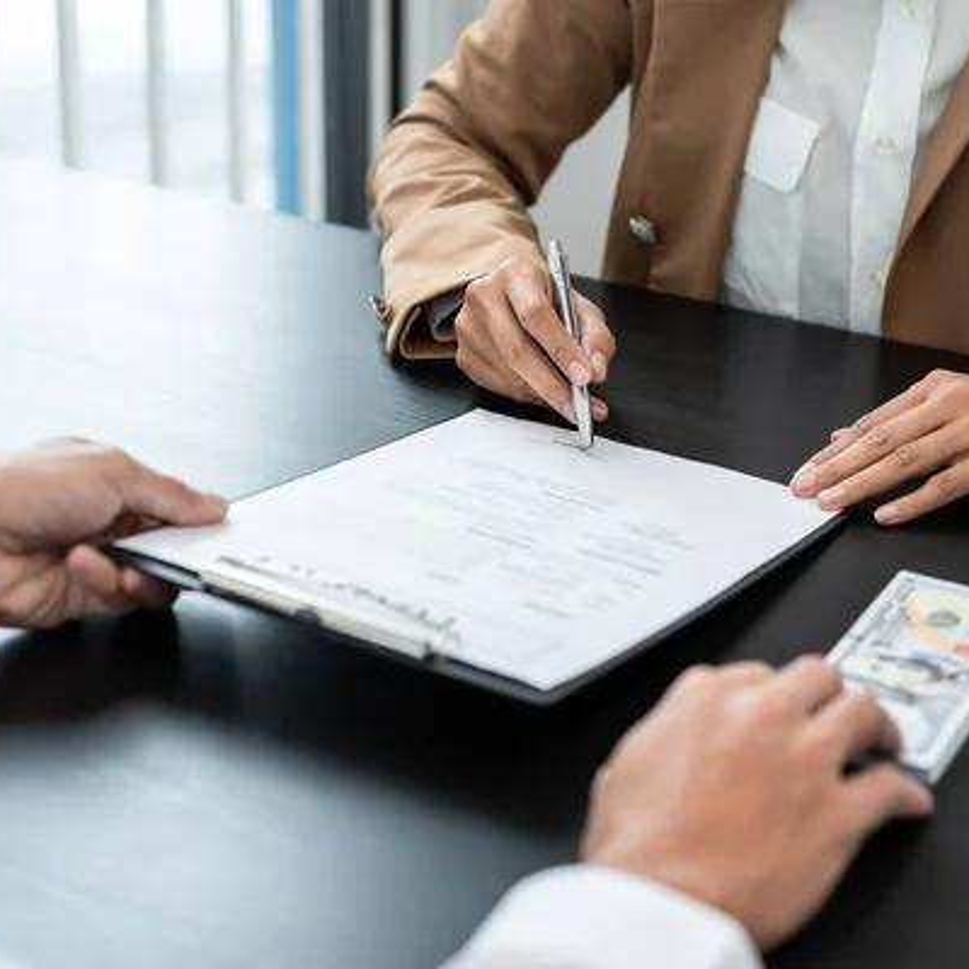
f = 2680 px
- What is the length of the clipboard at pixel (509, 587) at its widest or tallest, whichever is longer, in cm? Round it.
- About 35 centimetres
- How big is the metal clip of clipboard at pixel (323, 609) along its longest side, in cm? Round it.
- About 11 centimetres
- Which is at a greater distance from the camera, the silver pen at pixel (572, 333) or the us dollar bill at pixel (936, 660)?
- The silver pen
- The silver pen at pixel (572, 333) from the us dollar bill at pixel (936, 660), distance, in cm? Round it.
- About 38 centimetres
